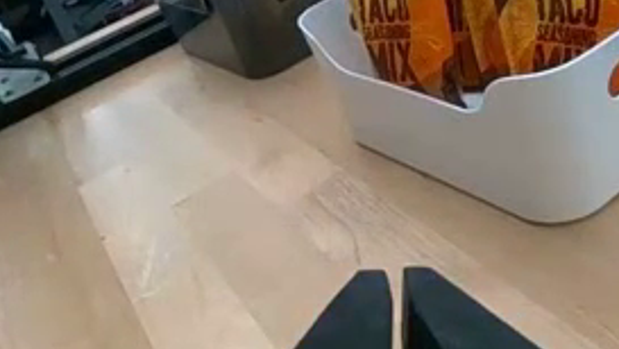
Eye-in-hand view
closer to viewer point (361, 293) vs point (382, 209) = Point (361, 293).
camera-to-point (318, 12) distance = 428 millimetres.
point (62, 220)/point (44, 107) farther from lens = Point (44, 107).
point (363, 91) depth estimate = 395 millimetres.
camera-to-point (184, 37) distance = 684 millimetres.
